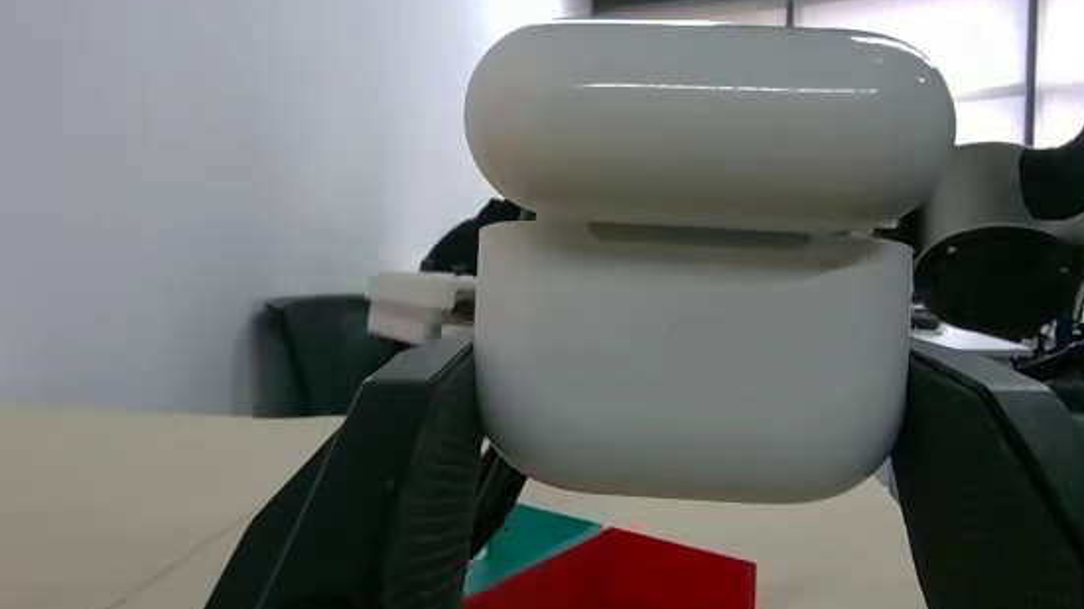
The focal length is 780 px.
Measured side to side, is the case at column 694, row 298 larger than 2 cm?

Yes.

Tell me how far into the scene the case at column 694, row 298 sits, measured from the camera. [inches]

3.4 in or so.

